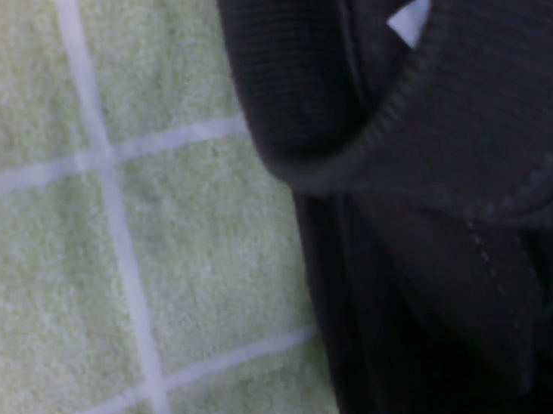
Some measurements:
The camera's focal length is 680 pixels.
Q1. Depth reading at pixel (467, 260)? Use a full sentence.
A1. Pixel (467, 260) is at a depth of 9.8 cm.

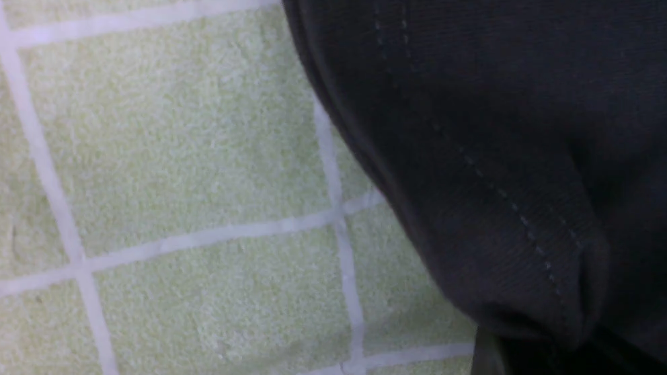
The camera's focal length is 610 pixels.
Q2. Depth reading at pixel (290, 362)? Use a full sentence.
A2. Pixel (290, 362) is at a depth of 12.6 cm.

